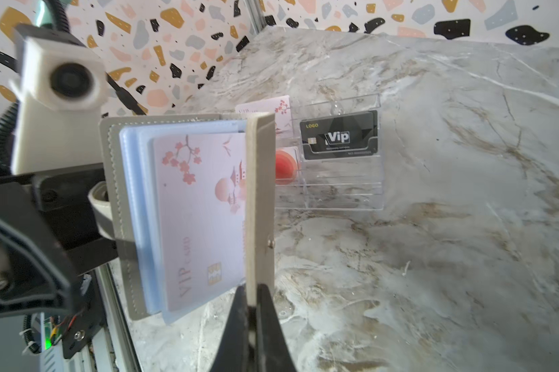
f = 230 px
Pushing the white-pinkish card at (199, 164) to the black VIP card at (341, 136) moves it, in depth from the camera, farther
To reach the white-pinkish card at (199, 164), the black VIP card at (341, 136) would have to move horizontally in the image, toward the left.
